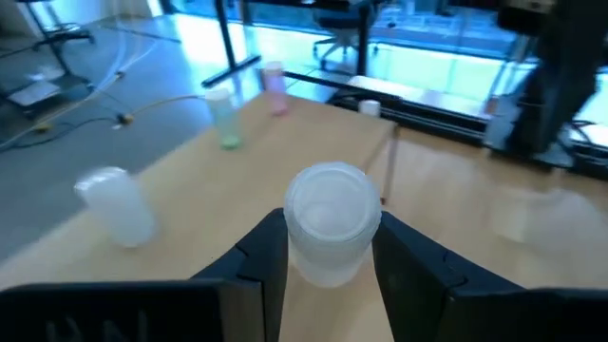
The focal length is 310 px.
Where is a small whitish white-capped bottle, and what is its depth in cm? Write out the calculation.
Location: (108, 190)
Edges: (94, 171), (145, 241)
Span in pixels = sqrt((145 - 94)^2 + (241 - 171)^2) = 87 px
True span ≈ 6.7 cm
Distance from the camera = focal length * true span / span in pixels = 310 * 6.7 / 87 = 23.9 cm
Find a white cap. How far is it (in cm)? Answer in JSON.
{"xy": [368, 104], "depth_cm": 56.7}
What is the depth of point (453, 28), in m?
2.672
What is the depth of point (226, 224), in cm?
25.9
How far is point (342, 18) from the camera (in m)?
2.318
